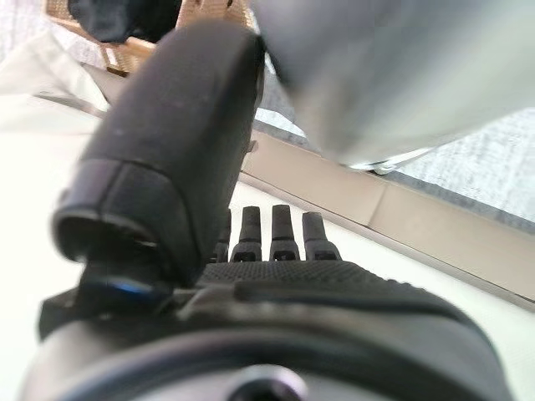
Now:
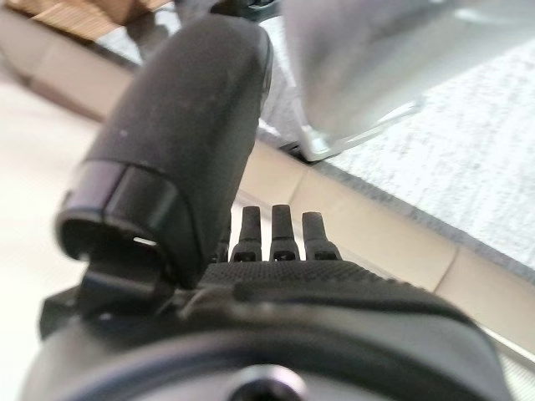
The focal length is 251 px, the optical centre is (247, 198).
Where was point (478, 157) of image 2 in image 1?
out of view
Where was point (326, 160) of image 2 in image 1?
[395, 170]
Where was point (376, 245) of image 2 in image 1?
[470, 253]
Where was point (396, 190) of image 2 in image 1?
[478, 194]
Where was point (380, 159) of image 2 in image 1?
[456, 164]
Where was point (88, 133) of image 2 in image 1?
hidden
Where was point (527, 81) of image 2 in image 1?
out of view
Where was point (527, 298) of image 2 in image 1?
out of view
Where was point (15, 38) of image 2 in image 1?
[115, 95]
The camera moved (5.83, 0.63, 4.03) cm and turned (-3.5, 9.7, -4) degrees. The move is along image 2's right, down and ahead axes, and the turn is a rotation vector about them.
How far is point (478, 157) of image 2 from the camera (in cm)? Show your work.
Match in image 1: out of view, so can't triangulate
Depth ≈ 53.4 cm
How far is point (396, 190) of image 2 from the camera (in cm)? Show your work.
Match in image 1: (478, 194)
Lens distortion: small
With the camera's turn undone = (478, 194) rotated by (3.5, -9.7, 4) degrees = (410, 193)
Disparity in x = 410 − 396 = 14 px
Pixels from centre = 410 − 247 = 163 px
Depth = (focal length × move right − pixels from centre × move ahead) / disparity = (251 × 5.83 − 163 × 4.03) / 14 = (1463.33 − 656.89) / 14 = 806.44 / 14 = 57.6 cm
